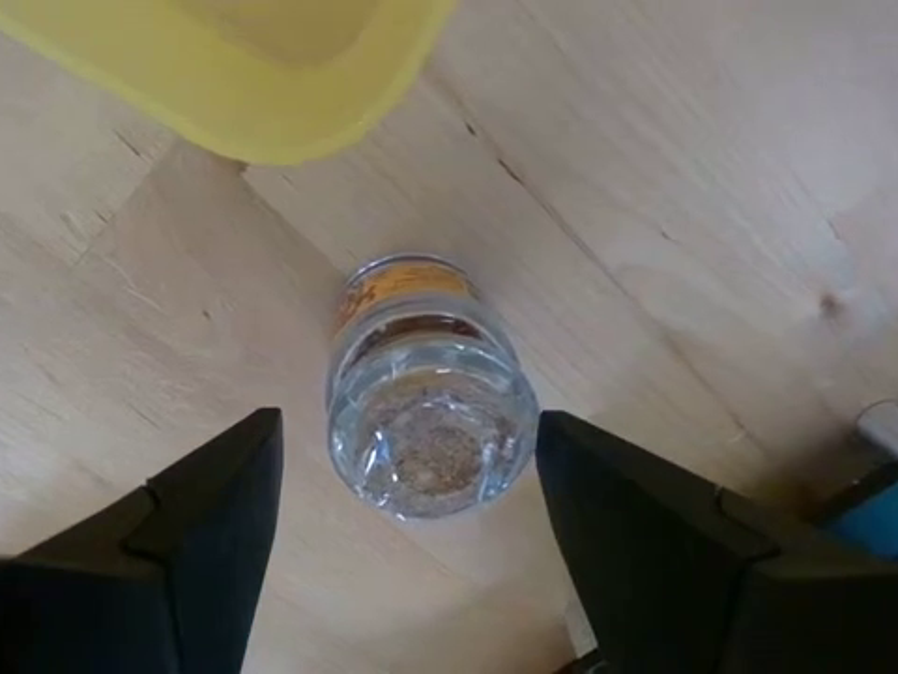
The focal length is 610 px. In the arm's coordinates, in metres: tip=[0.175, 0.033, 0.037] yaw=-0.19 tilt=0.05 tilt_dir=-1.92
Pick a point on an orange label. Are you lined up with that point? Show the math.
Orange label: pixel (406, 281)
Where the gripper would land: (420, 437)
Offset right in the picture: about 0.000 m
Offset up in the picture: about 0.017 m
Picture right, in the arm's axes = (cos(yaw), sin(yaw)) = (cos(-0.19), sin(-0.19)) = (0.982, -0.189)
Picture up, in the arm's axes = (-sin(yaw), cos(yaw)) = (0.189, 0.982)
Move = offset right * picture right + offset up * picture up = 0.000 * (0.982, -0.189) + 0.017 * (0.189, 0.982) = (0.003, 0.017) m
Target = tip + move = (0.175, 0.033) + (0.003, 0.017) = (0.178, 0.050) m
Distance to move = sqrt(0.003^2 + 0.017^2) = 0.017 m
Lined up (within 0.02 m)? 0.017 < 0.02, so yes
